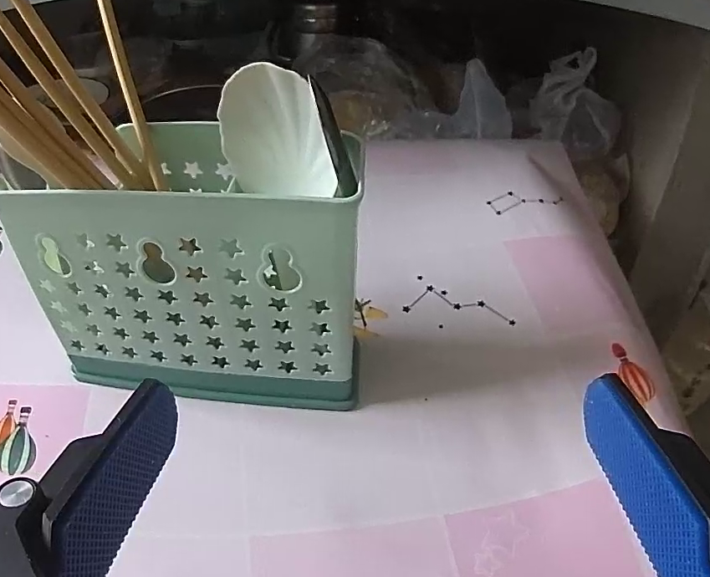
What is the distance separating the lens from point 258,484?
0.254 m

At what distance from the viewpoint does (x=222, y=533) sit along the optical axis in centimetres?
23.3

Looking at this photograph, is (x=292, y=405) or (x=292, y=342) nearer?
(x=292, y=342)

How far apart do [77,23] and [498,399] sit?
0.938m

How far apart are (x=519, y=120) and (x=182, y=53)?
20.28 inches

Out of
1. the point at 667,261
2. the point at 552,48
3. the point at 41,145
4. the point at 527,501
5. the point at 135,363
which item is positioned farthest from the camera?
the point at 552,48

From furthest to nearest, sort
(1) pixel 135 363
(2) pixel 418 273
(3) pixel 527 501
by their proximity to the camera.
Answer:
(2) pixel 418 273 > (1) pixel 135 363 > (3) pixel 527 501

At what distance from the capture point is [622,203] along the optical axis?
589 millimetres

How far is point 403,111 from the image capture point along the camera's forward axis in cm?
53.0

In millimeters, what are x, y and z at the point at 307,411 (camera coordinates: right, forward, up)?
(-28, 288, -71)

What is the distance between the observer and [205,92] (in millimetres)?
633

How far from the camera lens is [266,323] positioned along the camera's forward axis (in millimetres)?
246

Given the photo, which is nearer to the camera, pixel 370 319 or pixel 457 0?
pixel 370 319

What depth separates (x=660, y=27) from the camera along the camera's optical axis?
1.476 feet

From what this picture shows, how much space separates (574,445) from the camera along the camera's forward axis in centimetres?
26.6

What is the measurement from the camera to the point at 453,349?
1.050 feet

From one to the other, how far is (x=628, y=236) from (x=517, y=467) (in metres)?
0.445

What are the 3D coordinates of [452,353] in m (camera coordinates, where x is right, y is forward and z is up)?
(0.061, 0.318, -0.041)

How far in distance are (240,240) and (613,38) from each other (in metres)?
0.588

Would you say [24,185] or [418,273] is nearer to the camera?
[24,185]

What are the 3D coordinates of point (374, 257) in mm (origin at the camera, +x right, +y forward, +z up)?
(14, 381, 23)

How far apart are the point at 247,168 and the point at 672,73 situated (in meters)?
0.486

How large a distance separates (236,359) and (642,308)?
590 mm
